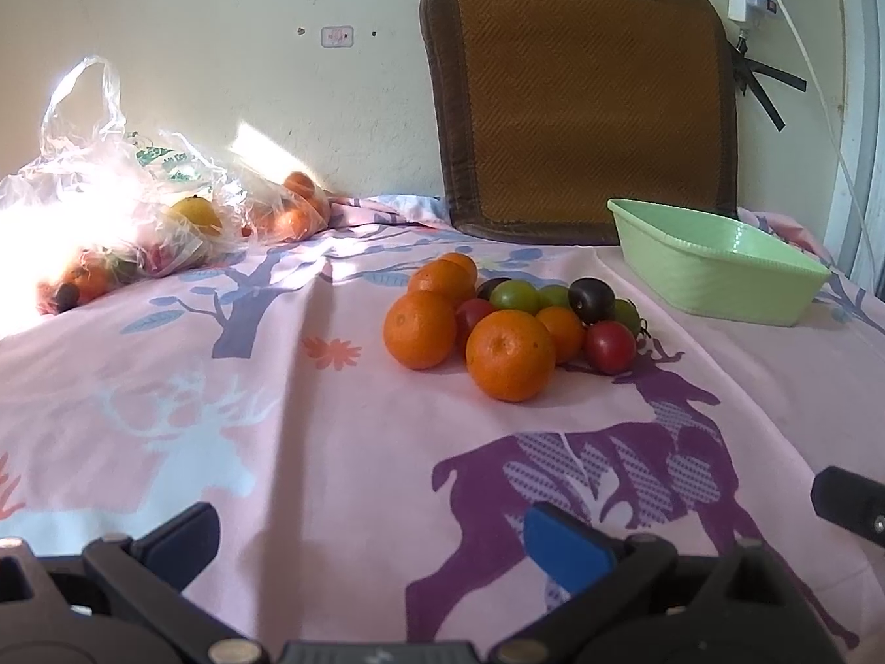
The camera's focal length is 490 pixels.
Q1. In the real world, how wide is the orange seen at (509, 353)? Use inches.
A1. Roughly 1.6 inches

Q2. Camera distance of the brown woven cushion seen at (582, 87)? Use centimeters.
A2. Roughly 42.5 centimeters

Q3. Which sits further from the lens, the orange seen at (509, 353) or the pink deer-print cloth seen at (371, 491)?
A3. The orange

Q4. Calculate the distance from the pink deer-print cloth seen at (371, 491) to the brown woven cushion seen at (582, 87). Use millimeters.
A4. Roughly 502 millimeters

